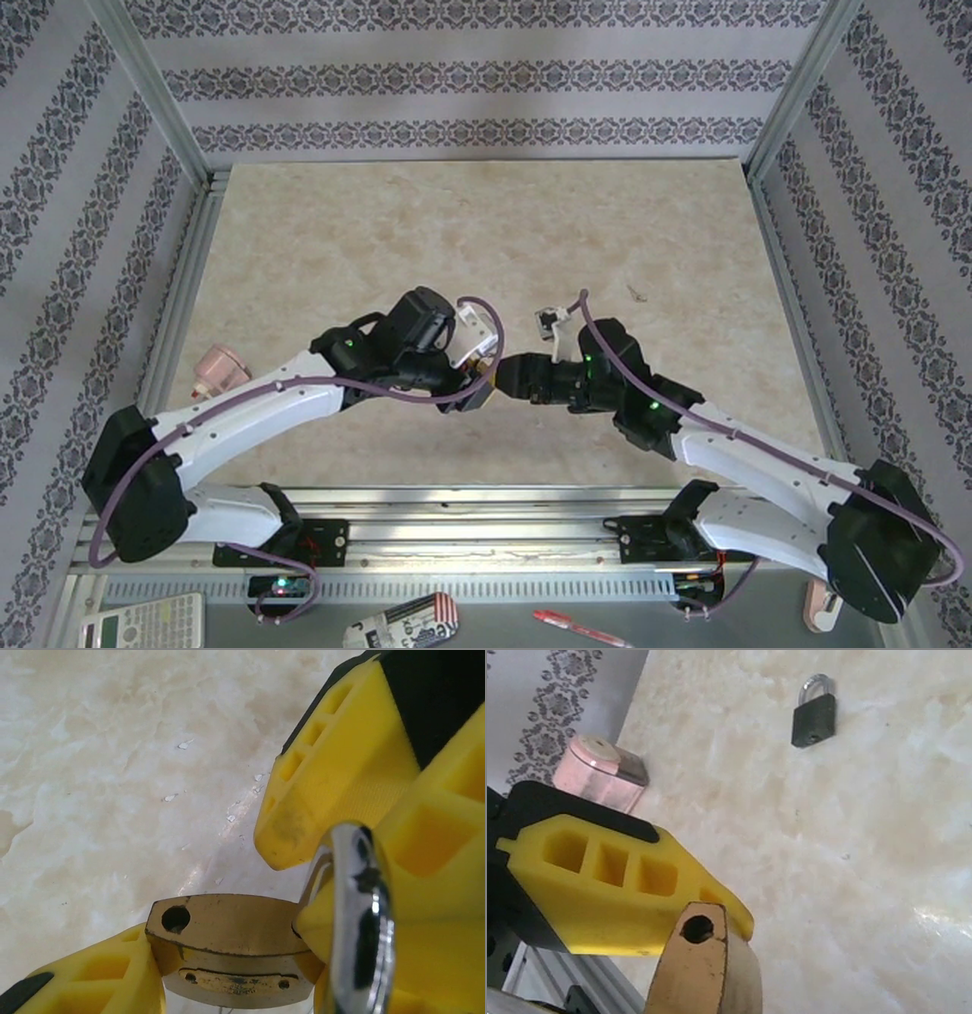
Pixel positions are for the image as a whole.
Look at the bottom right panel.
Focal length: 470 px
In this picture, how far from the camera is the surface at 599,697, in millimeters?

702 millimeters

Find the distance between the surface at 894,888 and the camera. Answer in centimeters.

25.9 centimeters

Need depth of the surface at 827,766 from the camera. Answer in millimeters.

327 millimeters

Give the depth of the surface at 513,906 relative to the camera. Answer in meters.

0.127 meters

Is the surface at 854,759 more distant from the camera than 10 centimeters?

Yes

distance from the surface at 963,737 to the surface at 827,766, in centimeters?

8.9 centimeters

